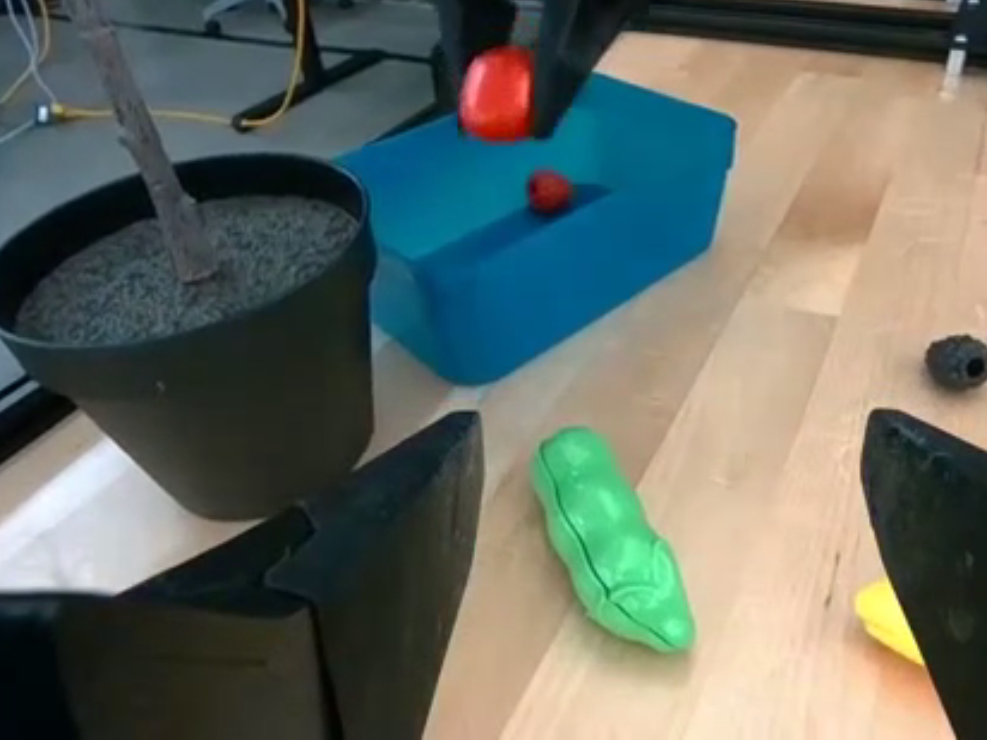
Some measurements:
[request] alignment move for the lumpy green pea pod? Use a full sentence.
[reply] The lateral and vertical move bringing the gripper in line with the lumpy green pea pod is 0.2 centimetres to the left and 9.5 centimetres down.
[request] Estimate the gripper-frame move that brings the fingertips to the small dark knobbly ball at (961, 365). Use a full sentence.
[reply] Go 13.4 centimetres to the right, 6.8 centimetres down and 18.7 centimetres forward.
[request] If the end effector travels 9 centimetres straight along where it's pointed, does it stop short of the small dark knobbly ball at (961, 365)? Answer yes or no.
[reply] Yes.
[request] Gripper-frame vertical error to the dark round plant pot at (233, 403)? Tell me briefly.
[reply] It's 5.1 centimetres down.
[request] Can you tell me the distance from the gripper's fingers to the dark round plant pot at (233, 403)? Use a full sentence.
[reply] The gap between the jaw tips and the dark round plant pot is about 17.7 centimetres.
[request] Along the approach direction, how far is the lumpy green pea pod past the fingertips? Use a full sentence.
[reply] Looking down the gripper's axis, the fingertips are behind the lumpy green pea pod by 9.0 centimetres.
